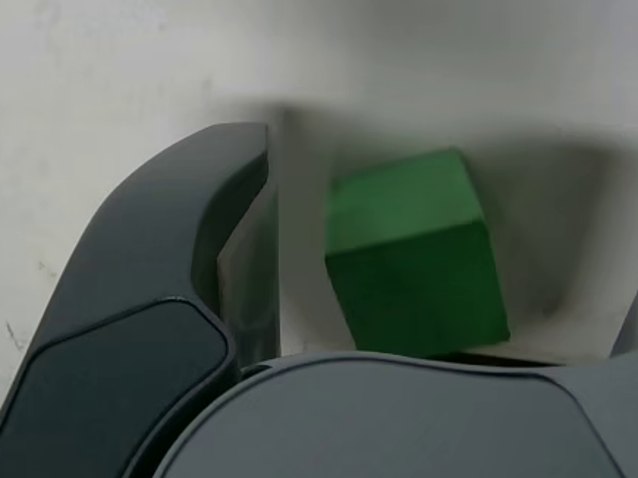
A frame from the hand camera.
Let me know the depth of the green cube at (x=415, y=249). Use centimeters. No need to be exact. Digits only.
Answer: 14
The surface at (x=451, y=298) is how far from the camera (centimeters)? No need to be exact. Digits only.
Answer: 14
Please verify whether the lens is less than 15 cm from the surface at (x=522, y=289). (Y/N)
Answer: N
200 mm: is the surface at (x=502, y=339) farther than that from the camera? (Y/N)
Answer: N
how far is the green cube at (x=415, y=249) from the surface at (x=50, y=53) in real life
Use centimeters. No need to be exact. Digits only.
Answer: 11
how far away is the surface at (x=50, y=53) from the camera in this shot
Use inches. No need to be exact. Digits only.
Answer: 6
